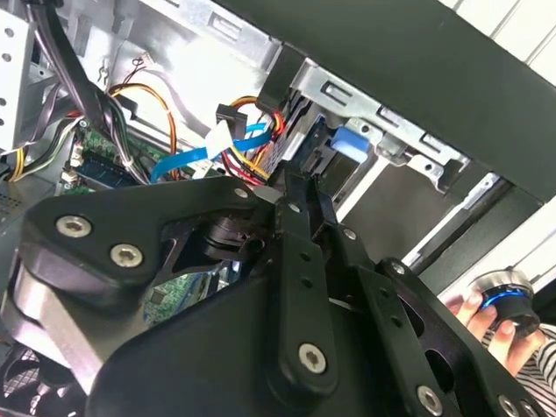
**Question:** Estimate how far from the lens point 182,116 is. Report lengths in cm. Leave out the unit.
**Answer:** 31

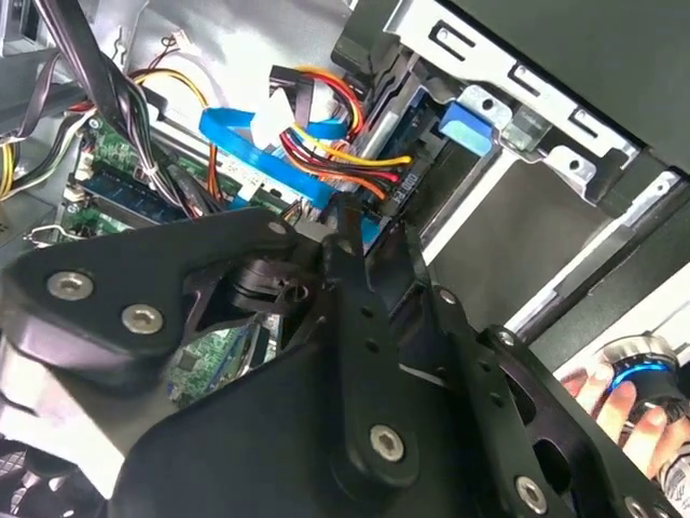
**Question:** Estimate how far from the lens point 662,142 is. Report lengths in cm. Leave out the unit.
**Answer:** 12

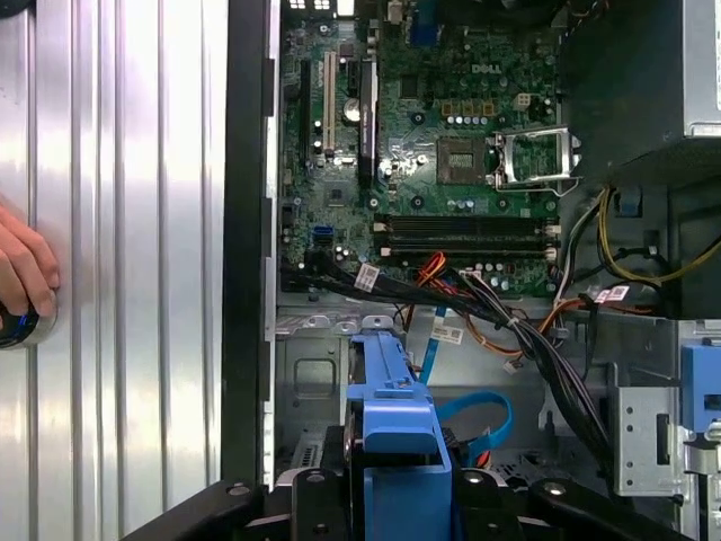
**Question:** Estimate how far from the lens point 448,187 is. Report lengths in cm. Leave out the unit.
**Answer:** 40

